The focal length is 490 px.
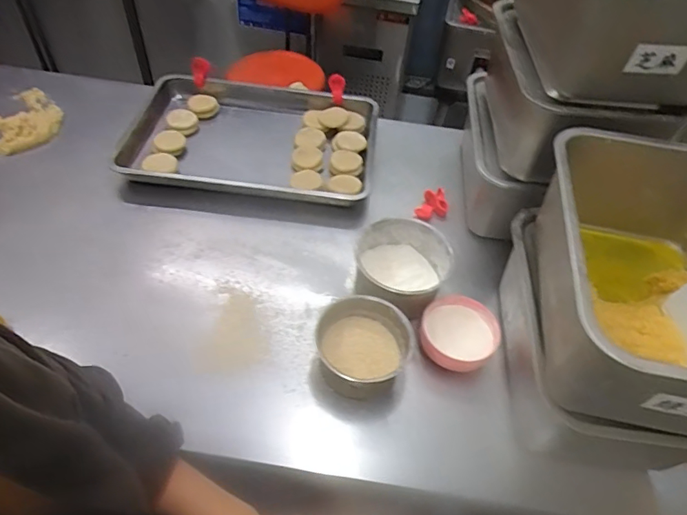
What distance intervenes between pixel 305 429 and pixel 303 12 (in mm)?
1234

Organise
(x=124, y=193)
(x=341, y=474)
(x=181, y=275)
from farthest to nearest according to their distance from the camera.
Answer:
1. (x=124, y=193)
2. (x=181, y=275)
3. (x=341, y=474)

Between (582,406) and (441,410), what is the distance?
209 millimetres

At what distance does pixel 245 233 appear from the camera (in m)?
0.837

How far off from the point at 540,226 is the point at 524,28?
349mm

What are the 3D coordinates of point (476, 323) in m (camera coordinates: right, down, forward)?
(0.195, 0.097, 0.721)

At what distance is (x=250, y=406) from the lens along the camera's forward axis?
2.192ft

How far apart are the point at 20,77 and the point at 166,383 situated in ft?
2.718

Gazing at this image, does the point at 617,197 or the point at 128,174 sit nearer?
the point at 617,197

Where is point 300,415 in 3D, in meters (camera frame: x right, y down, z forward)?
(-0.058, 0.215, 0.666)

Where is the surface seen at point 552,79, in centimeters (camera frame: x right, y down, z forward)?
(28.7, -24.6, 67.5)

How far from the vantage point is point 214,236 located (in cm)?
83.5

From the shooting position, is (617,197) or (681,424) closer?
(681,424)

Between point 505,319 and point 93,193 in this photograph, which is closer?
point 505,319

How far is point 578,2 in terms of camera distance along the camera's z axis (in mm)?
608

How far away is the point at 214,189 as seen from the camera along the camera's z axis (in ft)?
2.860

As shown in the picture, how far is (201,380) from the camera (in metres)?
0.690

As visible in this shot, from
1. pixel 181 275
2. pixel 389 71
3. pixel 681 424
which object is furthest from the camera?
pixel 389 71

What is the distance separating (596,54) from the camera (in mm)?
609

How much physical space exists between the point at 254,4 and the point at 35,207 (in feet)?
3.217

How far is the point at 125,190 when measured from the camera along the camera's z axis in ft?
2.881

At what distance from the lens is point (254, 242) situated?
82.7 cm

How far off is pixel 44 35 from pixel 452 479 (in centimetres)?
199.7
